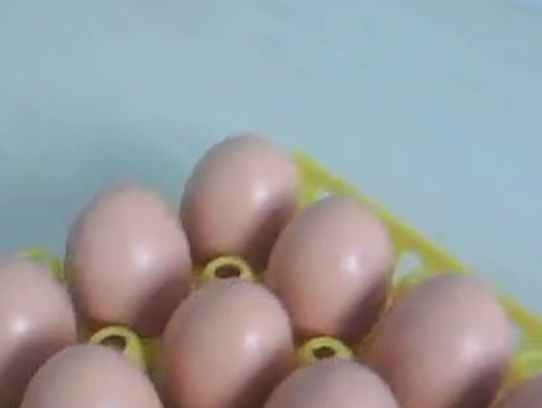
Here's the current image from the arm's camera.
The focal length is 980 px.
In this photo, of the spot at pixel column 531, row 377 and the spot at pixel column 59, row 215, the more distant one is the spot at pixel column 59, row 215.
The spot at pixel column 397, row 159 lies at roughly 46 cm from the camera.
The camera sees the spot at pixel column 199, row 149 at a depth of 46 cm.
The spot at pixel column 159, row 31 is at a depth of 54 cm.
